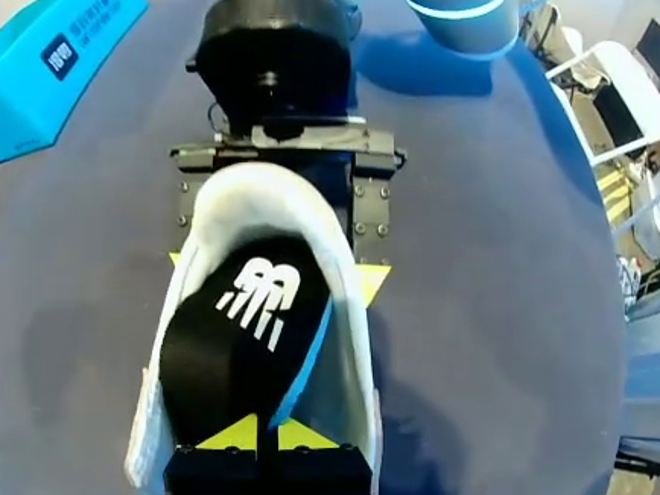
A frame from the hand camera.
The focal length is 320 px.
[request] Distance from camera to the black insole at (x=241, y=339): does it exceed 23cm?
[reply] no
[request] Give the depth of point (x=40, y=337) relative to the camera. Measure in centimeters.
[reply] Around 18.7cm.
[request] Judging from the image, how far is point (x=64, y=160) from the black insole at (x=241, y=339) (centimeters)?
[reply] 33.6cm or so.
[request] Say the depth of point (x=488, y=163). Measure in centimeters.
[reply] It's 26.3cm away.
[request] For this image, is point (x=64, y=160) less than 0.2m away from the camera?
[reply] no
